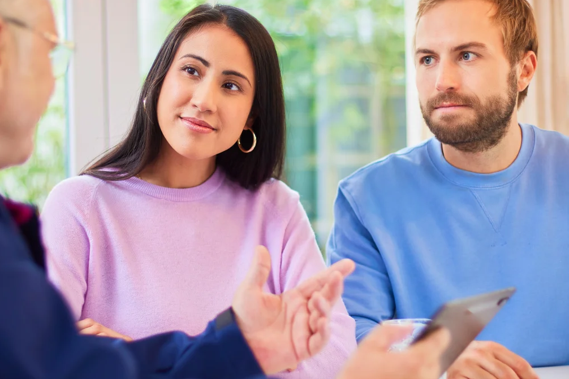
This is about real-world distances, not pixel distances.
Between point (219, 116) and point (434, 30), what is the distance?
54 cm

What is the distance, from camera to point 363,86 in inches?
129

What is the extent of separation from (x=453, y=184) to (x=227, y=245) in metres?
0.52

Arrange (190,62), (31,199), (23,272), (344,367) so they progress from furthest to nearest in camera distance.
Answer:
(31,199), (190,62), (344,367), (23,272)

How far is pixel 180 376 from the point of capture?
4.30 feet

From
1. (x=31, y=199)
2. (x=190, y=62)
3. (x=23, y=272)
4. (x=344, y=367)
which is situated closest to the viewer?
(x=23, y=272)

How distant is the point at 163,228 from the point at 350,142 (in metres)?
1.41

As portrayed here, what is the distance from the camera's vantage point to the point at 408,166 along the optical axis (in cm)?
218

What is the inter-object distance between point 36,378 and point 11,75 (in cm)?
37

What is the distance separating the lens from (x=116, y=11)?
284 cm

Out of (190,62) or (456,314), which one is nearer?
(456,314)

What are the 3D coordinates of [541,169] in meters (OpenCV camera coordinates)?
(0.58, -0.04, 2.17)

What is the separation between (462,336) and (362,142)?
204 centimetres

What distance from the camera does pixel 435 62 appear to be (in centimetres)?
216

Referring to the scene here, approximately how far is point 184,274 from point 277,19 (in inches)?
56.4

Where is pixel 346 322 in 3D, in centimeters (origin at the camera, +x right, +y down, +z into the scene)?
(12, 26, 184)

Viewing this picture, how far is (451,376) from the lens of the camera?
58.3 inches

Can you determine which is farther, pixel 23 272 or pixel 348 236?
pixel 348 236

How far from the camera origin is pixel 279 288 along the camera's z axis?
2065 mm

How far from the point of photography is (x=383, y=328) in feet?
3.65

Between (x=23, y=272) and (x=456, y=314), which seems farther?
(x=456, y=314)

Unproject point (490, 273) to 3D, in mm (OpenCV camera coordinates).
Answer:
(438, 179, 2055)

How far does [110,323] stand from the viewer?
192cm
